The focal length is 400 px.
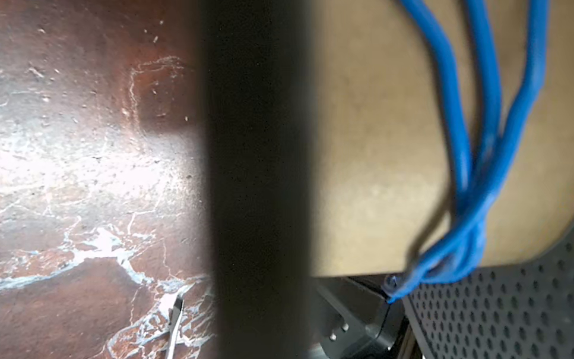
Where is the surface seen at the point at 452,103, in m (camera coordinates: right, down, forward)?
(0.028, -0.012, 0.068)

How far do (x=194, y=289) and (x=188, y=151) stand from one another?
3.63 inches

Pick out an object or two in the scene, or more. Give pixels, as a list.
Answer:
- blue cable (473,28)

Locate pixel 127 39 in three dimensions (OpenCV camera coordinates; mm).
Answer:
(-71, -58, 168)

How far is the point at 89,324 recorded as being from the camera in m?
0.224

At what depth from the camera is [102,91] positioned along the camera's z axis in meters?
0.172

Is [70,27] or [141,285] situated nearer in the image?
[70,27]

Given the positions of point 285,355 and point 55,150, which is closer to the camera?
point 285,355

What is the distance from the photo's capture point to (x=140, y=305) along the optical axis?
0.788 ft

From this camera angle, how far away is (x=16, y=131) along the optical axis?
159 mm

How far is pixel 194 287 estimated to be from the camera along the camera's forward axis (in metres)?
0.260

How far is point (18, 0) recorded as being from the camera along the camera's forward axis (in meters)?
0.139

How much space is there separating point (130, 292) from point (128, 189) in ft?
0.209

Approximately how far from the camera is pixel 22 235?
180mm

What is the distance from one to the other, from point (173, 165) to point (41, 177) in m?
0.062

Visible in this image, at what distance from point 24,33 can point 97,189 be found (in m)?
0.074

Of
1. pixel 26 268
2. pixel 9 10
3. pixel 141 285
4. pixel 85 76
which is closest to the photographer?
pixel 9 10

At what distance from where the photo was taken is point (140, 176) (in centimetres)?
20.2
